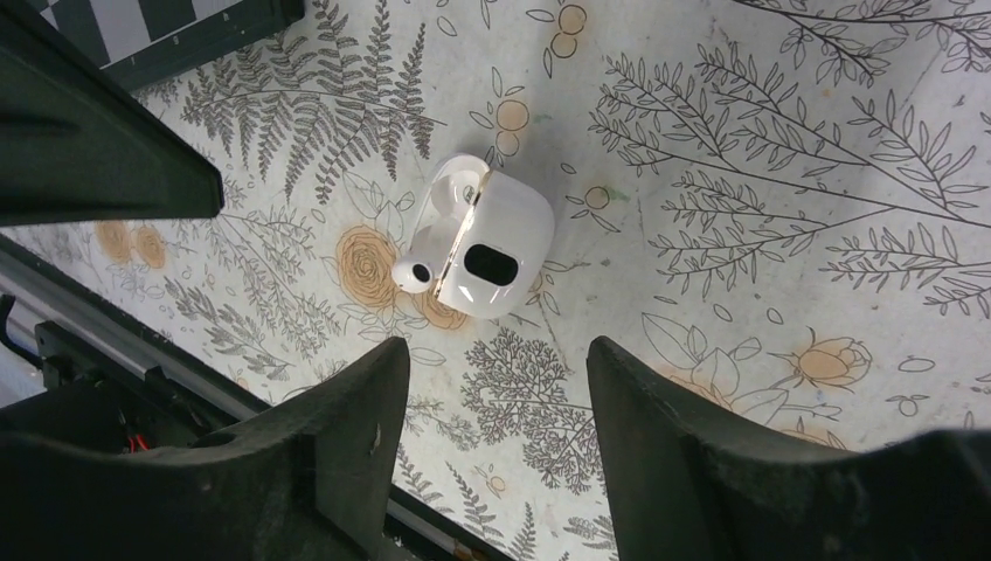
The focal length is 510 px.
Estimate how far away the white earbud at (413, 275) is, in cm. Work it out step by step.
Actual size ~ 1.5 cm
Endpoints: (395, 264), (429, 286)
Size in the image = sqrt((429 - 395)**2 + (286 - 264)**2) = 40 px
Depth = focal length * actual size / size in the image = 510 * 1.5 / 40 = 19.1 cm
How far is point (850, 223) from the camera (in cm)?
14.6
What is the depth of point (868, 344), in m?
0.152
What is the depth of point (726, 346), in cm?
17.1
